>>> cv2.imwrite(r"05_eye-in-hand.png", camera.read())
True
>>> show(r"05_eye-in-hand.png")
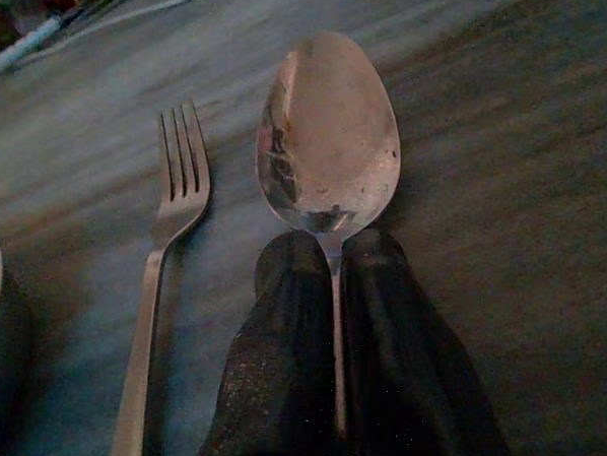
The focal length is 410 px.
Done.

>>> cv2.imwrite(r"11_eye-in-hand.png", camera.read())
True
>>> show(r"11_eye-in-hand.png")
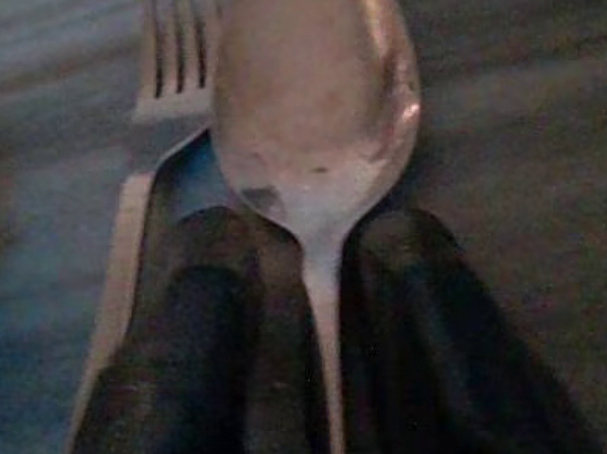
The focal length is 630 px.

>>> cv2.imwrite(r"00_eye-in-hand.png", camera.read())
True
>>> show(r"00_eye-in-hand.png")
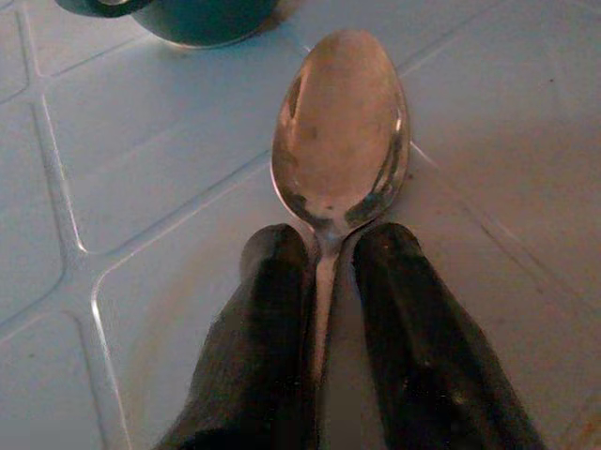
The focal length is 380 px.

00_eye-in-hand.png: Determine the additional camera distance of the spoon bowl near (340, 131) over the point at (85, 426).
~3.1 cm.
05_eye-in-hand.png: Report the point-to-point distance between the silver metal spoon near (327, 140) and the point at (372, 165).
~1.5 cm.
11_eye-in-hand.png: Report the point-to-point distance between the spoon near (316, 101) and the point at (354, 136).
~1.0 cm.
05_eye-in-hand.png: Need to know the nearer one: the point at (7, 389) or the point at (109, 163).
The point at (7, 389).
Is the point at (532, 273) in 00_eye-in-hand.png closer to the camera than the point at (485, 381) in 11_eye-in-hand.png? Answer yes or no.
No.
